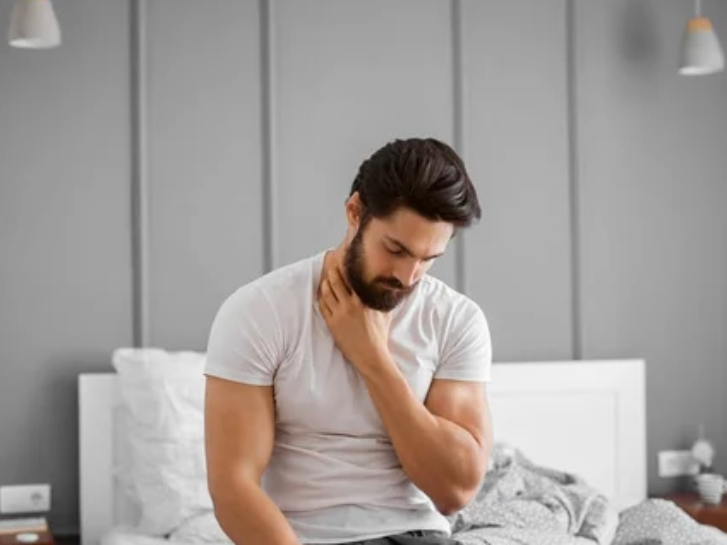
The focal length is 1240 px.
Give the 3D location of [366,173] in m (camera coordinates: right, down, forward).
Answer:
(0.00, -0.16, 1.96)

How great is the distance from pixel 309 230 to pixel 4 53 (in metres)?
1.08

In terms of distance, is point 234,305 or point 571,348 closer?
point 234,305

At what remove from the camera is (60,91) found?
379 centimetres

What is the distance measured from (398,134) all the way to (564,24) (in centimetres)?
72

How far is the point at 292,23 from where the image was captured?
399cm

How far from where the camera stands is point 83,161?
3.82m

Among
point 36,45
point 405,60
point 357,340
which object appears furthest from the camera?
point 405,60

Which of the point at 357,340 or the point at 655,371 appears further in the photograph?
the point at 655,371

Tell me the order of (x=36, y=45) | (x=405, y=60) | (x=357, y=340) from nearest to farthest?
(x=357, y=340) → (x=36, y=45) → (x=405, y=60)

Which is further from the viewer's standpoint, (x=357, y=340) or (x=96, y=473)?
(x=96, y=473)

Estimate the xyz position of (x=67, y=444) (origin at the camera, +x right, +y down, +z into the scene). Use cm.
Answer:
(-90, 52, 378)

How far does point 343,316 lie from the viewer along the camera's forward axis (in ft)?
6.48

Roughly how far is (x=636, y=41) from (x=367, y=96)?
39.6 inches

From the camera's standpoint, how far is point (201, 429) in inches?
140

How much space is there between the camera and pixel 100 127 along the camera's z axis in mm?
3828

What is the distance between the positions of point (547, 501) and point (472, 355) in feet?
4.15

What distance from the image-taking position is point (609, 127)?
14.1 feet

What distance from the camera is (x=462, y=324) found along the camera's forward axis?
6.94 ft

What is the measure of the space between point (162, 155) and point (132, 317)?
518 mm

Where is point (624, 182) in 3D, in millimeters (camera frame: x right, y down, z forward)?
(912, -314, 4318)

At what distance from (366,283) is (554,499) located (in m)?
1.49

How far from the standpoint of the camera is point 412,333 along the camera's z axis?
2.09 m
